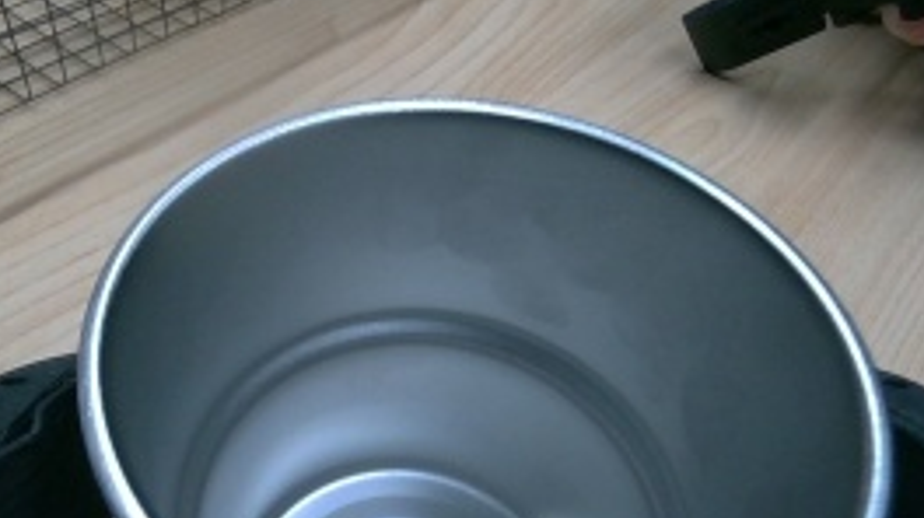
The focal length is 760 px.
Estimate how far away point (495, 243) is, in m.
0.112
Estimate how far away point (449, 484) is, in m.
0.137
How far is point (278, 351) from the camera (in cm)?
10.4
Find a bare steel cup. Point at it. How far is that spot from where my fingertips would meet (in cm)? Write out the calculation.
Where the fingertips would meet: pixel (429, 394), depth ≈ 11.4 cm
Bare steel cup: pixel (484, 411), depth ≈ 12.2 cm
Forward = object depth - fingertip depth = 12.2 - 11.4 = 0.8 cm
Right of the fingertips ≈ 1.0 cm
Down from the fingertips ≈ 0.3 cm
Total distance = √(forward² + right² + down²) = √(0.8² + 1.0² + 0.3²) = 1.3 cm
